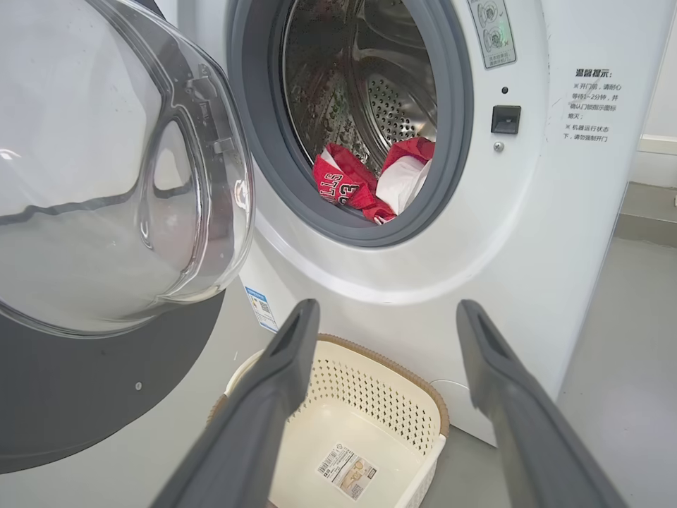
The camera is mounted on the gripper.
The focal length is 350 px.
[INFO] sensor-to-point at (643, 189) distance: 100.6 centimeters
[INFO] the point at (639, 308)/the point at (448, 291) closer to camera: the point at (448, 291)
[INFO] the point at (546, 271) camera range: 29.8 centimeters
